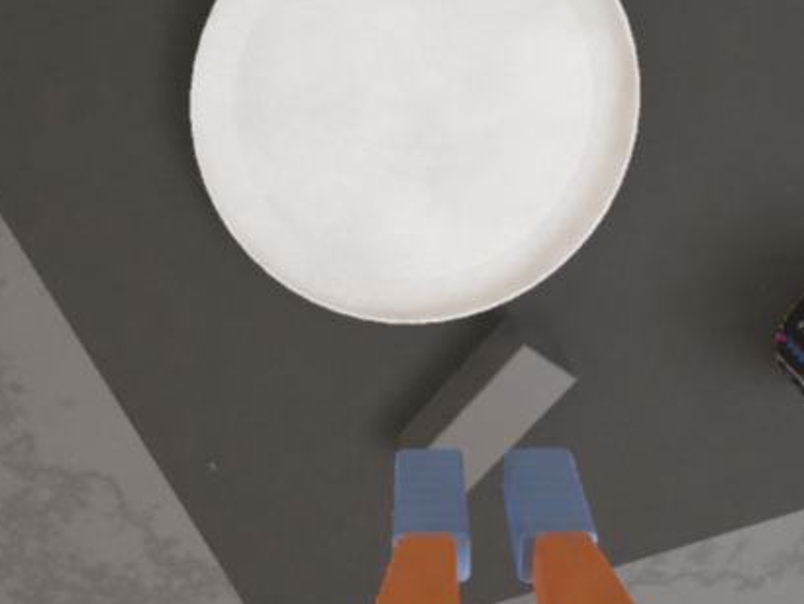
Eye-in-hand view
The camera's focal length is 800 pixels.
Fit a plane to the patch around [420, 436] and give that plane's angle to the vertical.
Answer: around 0°
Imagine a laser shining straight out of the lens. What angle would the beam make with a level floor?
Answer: around 61°
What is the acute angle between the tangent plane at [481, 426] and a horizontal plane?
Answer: around 0°
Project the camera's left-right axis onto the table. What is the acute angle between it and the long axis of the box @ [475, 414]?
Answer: around 52°
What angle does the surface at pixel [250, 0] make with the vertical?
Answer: around 61°
